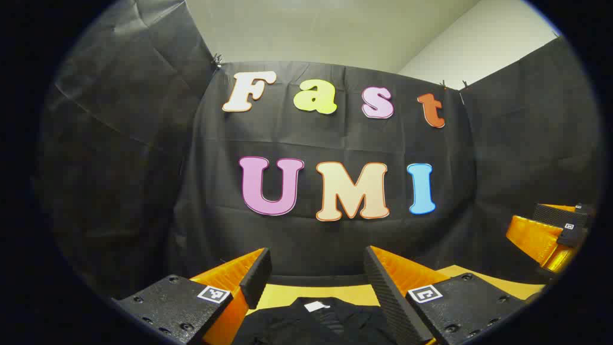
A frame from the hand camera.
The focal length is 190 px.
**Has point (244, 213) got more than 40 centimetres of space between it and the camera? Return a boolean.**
True

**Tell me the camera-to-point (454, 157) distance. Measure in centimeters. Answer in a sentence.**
From the lens, point (454, 157) is about 80.1 centimetres away.

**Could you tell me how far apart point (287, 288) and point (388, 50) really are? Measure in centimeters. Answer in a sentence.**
In the real scene, point (287, 288) and point (388, 50) are separated by 268.3 centimetres, point to point.

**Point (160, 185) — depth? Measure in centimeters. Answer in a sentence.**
The range from the camera to point (160, 185) is 65.8 centimetres.

